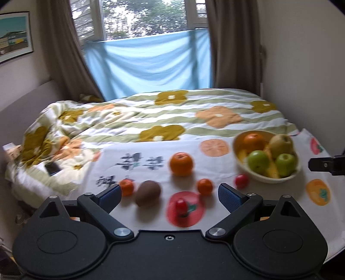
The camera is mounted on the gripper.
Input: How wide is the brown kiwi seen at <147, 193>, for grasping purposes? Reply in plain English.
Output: Maybe 58 millimetres.
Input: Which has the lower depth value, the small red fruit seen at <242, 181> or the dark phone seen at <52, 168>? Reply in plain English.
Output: The small red fruit is in front.
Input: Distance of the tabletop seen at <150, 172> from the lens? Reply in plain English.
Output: 393 millimetres.
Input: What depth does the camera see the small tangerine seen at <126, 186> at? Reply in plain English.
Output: Close to 328 millimetres.
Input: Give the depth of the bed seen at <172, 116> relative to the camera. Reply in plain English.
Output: 1012 millimetres or so.
